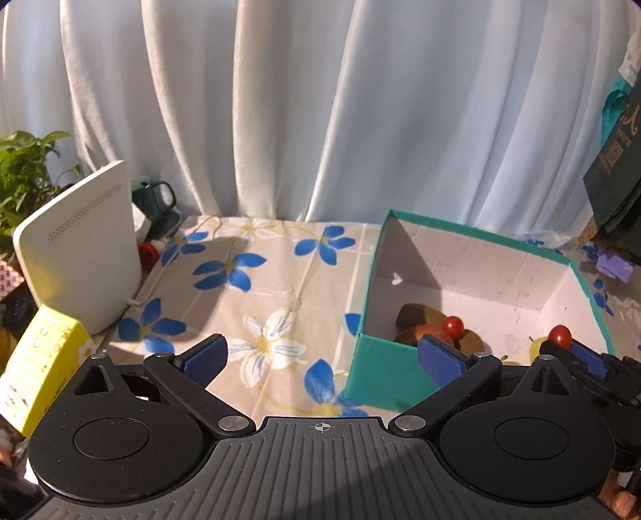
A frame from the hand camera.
What's the z-distance of the surface at (448, 402) from the camera? (Unit: cm) No need to be exact.
Answer:
approximately 7 cm
What is the distance between the camera and the flowered tablecloth at (261, 288)? (Unit: cm) No need to be exact.
Answer:
approximately 39 cm
Check whether the distance from the camera to the surface at (505, 98) is below 20 cm. (yes/no)
Answer:
no
Tell me by how much the dark green mug at (154, 198) is farther from the camera than the box at (383, 371). (Unit: cm) No need to be exact.
Answer:
approximately 24 cm
Estimate the camera's range to the surface at (280, 100). (Unit: cm) No need to be exact.
Answer:
approximately 38 cm
